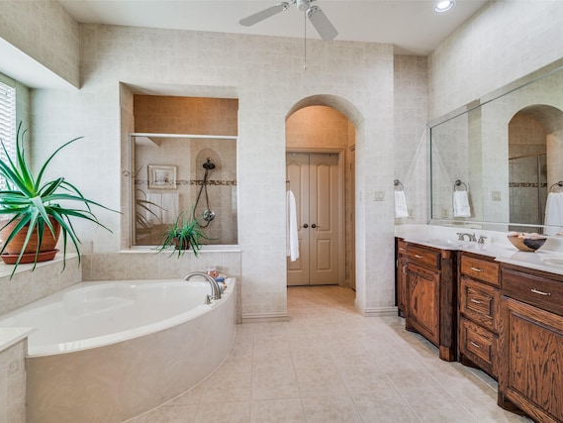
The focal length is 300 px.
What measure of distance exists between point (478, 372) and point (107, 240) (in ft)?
10.8

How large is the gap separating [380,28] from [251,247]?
2522 millimetres

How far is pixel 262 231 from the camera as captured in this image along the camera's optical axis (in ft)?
10.1

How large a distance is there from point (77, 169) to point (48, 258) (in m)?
0.89

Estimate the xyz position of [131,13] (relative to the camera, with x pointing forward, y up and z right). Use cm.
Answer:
(274, 179, -136)

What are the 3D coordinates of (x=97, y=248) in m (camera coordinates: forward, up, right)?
(2.93, -0.35, -1.77)

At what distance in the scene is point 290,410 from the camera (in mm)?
1712

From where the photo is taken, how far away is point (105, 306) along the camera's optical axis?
2.58 metres

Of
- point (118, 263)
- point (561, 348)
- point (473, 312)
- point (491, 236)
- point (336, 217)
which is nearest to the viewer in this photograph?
point (561, 348)

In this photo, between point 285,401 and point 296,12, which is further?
point 296,12

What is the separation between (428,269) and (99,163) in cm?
316

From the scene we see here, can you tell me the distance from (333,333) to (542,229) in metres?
1.83

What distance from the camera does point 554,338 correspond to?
4.45ft

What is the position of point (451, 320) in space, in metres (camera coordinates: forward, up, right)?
(2.19, -0.81, 1.27)

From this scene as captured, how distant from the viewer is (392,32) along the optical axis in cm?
297

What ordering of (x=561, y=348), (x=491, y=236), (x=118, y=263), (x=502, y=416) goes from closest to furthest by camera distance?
(x=561, y=348)
(x=502, y=416)
(x=491, y=236)
(x=118, y=263)

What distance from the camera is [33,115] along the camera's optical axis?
2853 millimetres

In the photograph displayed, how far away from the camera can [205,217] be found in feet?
10.8

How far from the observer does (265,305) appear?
120 inches

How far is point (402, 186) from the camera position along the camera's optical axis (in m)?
3.36

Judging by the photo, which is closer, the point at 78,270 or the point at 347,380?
the point at 347,380

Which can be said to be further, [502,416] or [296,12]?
[296,12]

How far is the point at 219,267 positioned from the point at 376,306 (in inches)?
67.7
